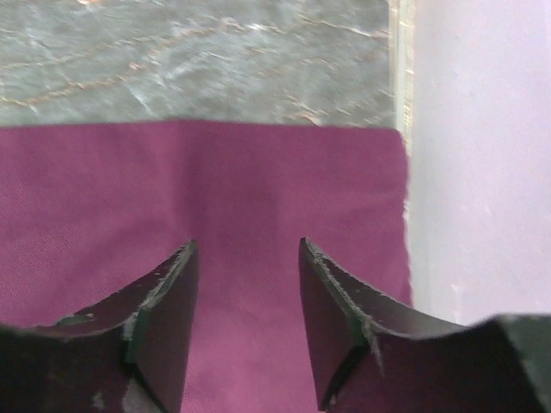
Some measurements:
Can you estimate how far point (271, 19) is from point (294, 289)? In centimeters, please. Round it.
13 cm.
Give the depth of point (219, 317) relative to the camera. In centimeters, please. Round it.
18 cm.
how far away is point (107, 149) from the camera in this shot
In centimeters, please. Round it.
15 cm.
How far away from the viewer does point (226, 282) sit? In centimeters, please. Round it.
18 cm.
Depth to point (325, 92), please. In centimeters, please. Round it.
19 cm.
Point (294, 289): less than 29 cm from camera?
Yes.
